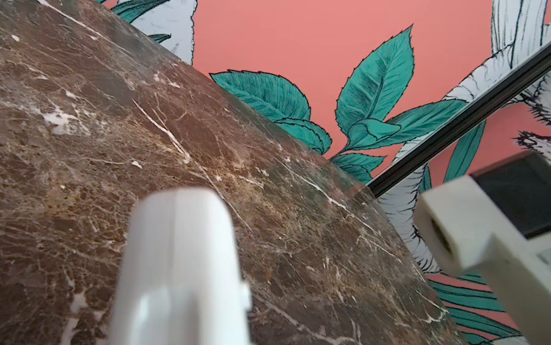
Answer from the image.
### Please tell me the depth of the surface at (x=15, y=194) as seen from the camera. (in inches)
Around 6.2in.

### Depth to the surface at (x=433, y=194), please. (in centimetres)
Somewhere near 14.8cm.

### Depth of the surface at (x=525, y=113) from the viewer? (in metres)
The camera is 0.772m from the surface at (x=525, y=113).

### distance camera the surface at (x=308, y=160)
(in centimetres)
I'd say 62.4cm.

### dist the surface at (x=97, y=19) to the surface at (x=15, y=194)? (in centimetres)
roughly 26.7cm

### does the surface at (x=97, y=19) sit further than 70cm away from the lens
no

